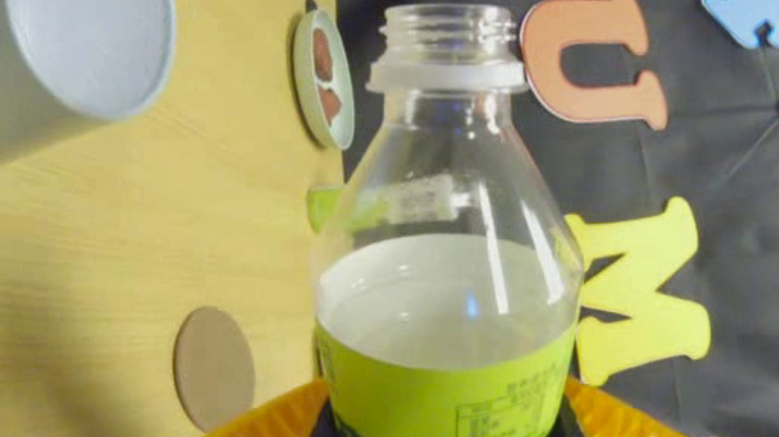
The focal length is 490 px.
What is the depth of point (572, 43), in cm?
82.7
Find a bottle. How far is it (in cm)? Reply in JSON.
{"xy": [447, 250], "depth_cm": 9.1}
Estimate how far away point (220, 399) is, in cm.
24.7
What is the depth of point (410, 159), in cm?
9.6
